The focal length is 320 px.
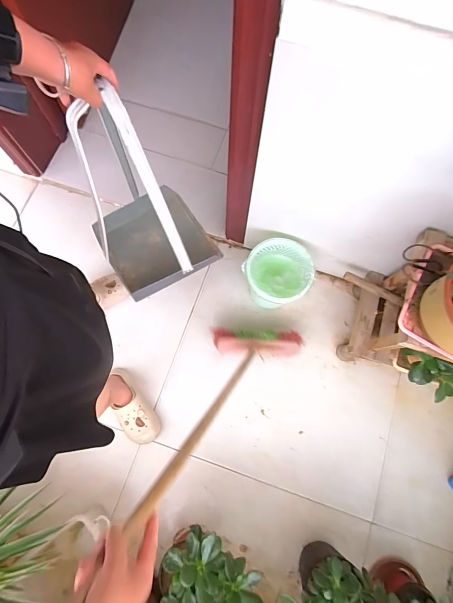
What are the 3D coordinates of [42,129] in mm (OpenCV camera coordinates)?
(-753, -702, 1319)

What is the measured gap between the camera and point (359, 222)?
953mm

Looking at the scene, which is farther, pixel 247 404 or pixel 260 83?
pixel 247 404

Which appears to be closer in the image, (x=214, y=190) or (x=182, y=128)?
(x=214, y=190)

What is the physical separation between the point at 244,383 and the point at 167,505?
1.533 ft

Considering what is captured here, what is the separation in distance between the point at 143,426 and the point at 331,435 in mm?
661

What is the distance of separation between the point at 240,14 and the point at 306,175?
37.5 centimetres

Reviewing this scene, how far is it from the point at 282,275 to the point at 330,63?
2.293ft

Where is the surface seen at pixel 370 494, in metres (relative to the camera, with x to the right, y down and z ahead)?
(0.507, 0.681, 1.138)

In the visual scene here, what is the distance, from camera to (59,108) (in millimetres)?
1368

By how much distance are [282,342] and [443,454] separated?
2.541 feet

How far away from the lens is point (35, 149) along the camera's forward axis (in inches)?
51.03

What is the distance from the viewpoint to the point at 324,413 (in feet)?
3.90

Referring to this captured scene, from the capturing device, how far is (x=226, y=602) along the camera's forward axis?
721 millimetres

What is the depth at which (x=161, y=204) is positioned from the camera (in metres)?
0.70

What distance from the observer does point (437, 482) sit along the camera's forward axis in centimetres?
120.4

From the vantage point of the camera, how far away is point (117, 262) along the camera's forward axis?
951 millimetres

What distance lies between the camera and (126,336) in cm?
119.3

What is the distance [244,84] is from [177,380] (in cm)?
92.8

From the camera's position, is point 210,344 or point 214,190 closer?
point 210,344

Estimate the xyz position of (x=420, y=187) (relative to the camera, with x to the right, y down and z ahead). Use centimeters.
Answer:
(46.6, -27.3, 77.4)

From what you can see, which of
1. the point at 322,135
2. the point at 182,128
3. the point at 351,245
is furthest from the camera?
the point at 182,128

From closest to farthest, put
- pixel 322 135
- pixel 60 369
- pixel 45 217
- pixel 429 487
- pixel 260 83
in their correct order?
pixel 60 369 < pixel 260 83 < pixel 322 135 < pixel 429 487 < pixel 45 217
